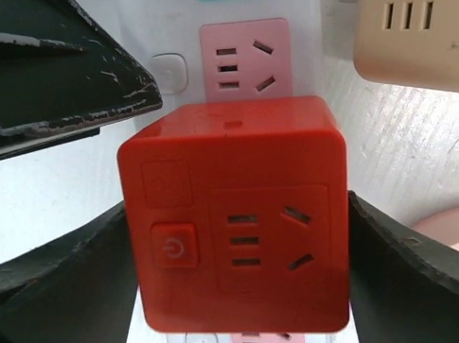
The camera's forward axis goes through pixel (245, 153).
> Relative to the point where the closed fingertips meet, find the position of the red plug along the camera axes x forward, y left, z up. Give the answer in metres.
-0.047, 0.003, 0.013
